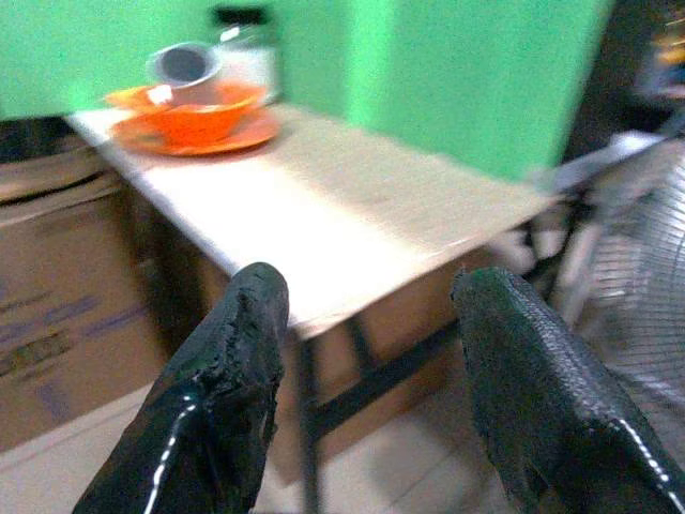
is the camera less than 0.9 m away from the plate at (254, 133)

Yes

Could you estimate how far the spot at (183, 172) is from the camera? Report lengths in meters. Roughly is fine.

Approx. 0.48 m

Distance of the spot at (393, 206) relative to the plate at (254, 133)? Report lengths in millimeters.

Approx. 224 mm

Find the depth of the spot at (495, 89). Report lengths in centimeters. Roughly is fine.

Approx. 46 cm

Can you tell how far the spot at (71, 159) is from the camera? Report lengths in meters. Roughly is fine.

Approx. 0.94 m

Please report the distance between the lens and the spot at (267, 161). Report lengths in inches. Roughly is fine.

Approx. 20 in

